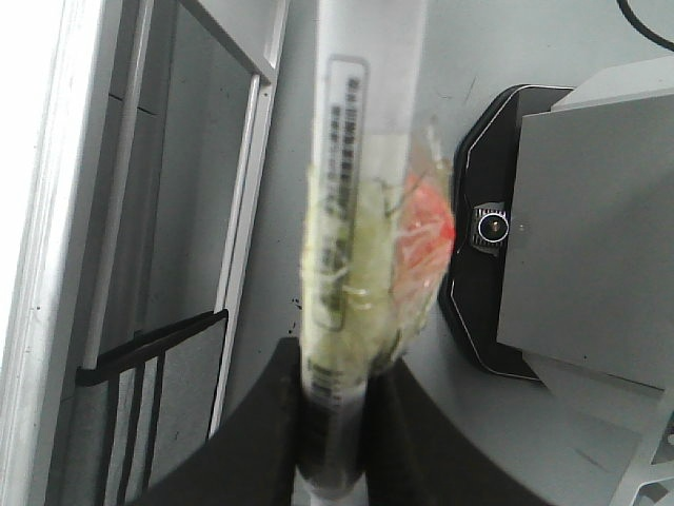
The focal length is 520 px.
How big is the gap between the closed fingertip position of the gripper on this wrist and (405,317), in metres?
0.030

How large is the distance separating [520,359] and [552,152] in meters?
0.365

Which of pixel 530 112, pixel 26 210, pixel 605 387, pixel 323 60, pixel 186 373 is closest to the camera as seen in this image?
pixel 323 60

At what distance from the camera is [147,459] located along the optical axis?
1.551ft

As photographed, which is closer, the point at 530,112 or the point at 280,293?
the point at 530,112

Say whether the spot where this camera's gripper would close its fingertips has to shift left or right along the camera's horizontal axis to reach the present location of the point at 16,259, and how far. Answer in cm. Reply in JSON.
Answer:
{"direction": "left", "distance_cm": 14.8}

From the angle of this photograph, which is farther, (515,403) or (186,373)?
(515,403)

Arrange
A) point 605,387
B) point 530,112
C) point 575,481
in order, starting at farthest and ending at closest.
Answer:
point 575,481
point 530,112
point 605,387

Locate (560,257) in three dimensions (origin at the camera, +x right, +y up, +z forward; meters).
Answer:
(0.294, -0.034, 0.688)

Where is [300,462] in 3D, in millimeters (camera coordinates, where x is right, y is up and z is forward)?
(-7, -42, 95)

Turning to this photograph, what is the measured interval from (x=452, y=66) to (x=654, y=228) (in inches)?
24.02

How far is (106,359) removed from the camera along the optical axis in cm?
39.4

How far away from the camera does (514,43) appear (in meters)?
1.024

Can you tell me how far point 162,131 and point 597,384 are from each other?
0.875m

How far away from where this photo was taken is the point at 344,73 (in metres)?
0.069

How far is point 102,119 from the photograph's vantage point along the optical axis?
0.268 meters

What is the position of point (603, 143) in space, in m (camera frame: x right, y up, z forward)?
(0.317, 0.105, 0.624)

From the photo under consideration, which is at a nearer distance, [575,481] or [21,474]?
[21,474]

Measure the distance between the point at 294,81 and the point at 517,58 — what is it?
445mm

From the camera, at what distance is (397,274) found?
0.295 ft

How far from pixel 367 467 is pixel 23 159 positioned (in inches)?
8.57

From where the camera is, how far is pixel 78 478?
37.1 centimetres

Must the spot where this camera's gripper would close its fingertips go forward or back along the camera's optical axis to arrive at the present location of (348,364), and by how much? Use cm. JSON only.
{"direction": "back", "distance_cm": 3.0}

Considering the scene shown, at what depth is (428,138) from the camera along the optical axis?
0.302ft

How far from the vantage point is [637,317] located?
54.4 centimetres

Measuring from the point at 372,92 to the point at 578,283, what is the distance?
2.138ft

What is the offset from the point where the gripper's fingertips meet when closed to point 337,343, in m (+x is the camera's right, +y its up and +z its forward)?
(0.000, 0.015, -0.031)
